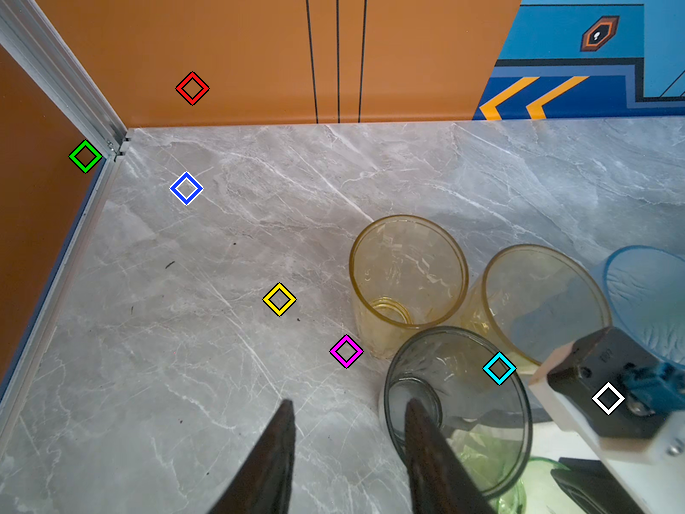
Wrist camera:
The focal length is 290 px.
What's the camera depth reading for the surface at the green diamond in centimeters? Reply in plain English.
The surface at the green diamond lies at roughly 46 centimeters from the camera.
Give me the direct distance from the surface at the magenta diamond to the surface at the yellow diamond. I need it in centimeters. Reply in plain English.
The distance separating the surface at the magenta diamond and the surface at the yellow diamond is roughly 10 centimeters.
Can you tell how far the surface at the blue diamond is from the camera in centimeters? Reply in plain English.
Measured from the camera, the surface at the blue diamond is 41 centimeters away.
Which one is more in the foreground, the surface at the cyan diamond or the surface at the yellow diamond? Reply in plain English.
In the depth comparison of the surface at the cyan diamond and the surface at the yellow diamond, the closer one is the surface at the cyan diamond.
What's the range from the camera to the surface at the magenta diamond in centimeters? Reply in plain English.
The distance from the camera to the surface at the magenta diamond is 31 centimeters.
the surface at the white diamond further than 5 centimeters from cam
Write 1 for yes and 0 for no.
1
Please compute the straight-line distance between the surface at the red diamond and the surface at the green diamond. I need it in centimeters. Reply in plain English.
The distance from the surface at the red diamond to the surface at the green diamond is 20 centimeters.
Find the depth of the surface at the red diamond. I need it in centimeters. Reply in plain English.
Relative to the camera, the surface at the red diamond sits at a depth of 44 centimeters.
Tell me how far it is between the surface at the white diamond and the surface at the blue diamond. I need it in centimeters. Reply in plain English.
From the surface at the white diamond to the surface at the blue diamond it is 46 centimeters.
